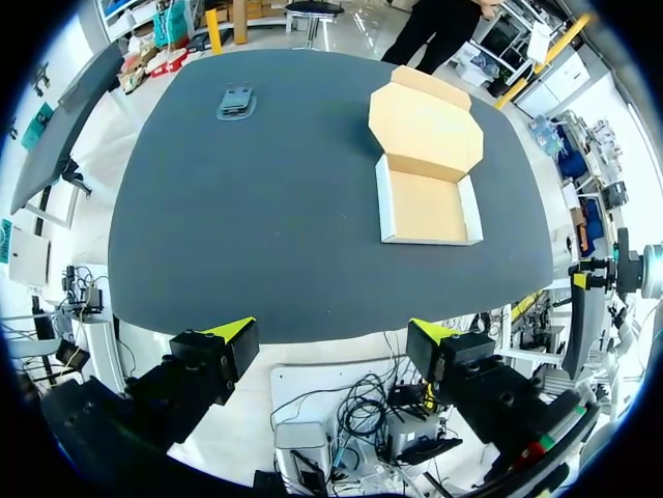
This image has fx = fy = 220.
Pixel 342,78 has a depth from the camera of 417 millimetres.
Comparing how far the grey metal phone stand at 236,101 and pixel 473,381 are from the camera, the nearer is pixel 473,381.
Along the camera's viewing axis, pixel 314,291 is 308 millimetres out.
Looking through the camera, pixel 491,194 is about 422 millimetres away.
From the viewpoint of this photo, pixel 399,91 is 296 millimetres away.
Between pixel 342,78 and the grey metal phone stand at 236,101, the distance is 256 millimetres.
